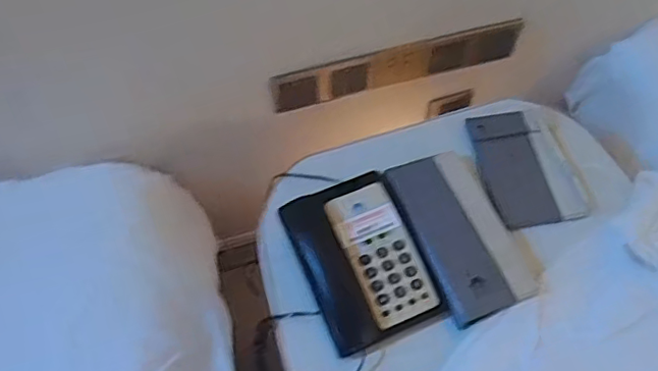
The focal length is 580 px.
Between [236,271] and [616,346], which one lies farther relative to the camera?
[236,271]

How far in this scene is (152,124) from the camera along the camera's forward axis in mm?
964

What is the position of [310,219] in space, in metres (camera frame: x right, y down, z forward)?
(-0.024, 0.044, 0.747)

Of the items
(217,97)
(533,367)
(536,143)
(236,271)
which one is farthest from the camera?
(236,271)

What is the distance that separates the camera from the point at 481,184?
81.7cm

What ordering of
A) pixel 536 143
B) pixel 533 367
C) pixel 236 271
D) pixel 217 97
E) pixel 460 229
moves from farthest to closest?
pixel 236 271, pixel 217 97, pixel 536 143, pixel 460 229, pixel 533 367

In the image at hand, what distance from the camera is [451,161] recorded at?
0.834 meters

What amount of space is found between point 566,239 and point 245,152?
574 mm

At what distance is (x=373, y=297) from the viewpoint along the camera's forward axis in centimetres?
72.7

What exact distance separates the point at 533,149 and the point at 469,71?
29.4cm

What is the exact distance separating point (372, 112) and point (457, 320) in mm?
494

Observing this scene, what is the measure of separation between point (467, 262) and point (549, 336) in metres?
0.135

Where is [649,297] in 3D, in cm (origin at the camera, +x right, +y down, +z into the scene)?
(41.5, 14.4, 74.5)

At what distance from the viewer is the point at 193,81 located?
3.250 feet

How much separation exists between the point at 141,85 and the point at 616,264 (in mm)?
763

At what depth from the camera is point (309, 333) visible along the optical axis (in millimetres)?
731

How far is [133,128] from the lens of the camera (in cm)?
95.0

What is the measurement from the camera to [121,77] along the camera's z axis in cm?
92.9

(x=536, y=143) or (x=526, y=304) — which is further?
(x=536, y=143)

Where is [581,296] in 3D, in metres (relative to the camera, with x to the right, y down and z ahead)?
(0.328, 0.144, 0.748)

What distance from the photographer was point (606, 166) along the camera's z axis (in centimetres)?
85.6

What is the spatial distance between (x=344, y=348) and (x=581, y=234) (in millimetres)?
364

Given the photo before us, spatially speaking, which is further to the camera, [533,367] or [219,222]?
[219,222]
